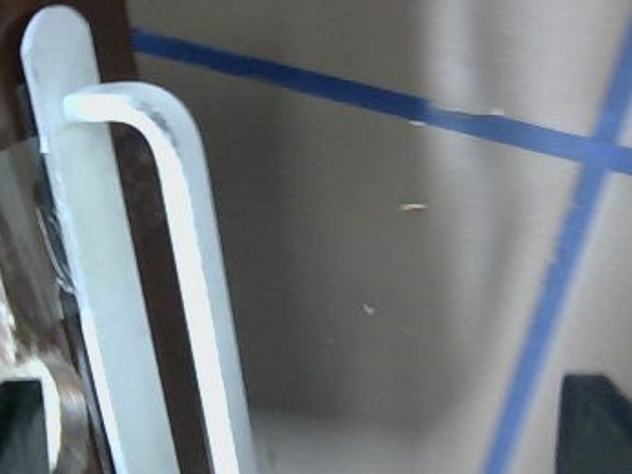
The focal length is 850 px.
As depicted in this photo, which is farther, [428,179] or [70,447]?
[428,179]

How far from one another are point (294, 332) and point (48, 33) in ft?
0.736

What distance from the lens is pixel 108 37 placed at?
22.3cm

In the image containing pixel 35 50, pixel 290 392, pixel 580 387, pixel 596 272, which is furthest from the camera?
pixel 290 392

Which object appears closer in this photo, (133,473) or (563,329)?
(133,473)

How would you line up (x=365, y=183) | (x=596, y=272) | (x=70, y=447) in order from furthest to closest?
(x=365, y=183), (x=596, y=272), (x=70, y=447)

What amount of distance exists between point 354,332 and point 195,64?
0.445ft

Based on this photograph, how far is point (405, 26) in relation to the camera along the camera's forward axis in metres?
0.318

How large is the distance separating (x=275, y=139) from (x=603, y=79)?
13.0cm

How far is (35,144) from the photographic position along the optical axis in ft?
0.646

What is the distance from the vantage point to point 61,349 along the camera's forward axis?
0.210m

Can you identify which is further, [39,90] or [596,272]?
[596,272]

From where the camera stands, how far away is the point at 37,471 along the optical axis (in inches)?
5.42

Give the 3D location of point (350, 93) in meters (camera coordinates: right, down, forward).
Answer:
(0.014, -0.057, 0.337)

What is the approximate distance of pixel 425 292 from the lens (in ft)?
1.177

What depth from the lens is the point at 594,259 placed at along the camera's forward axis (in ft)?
1.070

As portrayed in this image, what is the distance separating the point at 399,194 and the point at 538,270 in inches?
2.36

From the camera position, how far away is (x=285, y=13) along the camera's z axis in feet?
1.096

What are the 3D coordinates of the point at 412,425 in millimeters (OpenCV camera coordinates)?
(42, 83, 387)

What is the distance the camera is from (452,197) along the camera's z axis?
337 millimetres

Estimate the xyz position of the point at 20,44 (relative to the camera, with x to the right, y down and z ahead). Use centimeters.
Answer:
(-6.9, -4.5, 19.2)

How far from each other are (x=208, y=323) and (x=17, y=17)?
0.089 meters

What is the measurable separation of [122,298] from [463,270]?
0.166m
